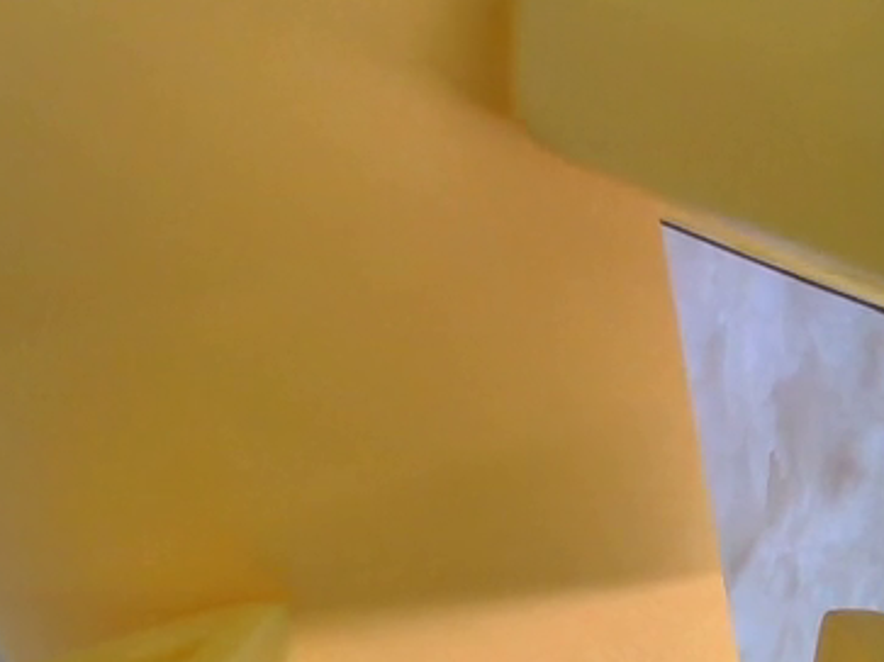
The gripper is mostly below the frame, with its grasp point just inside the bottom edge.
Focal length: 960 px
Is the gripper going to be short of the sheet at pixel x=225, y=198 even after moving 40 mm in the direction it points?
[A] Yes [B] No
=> [B]
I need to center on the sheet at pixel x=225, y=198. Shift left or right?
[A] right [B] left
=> [B]
